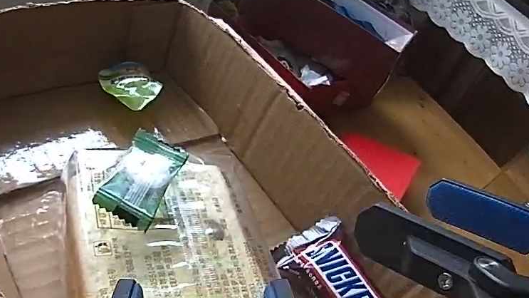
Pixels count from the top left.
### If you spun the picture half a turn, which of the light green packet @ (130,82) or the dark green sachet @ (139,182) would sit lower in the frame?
the light green packet

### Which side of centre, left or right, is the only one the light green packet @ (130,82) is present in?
left

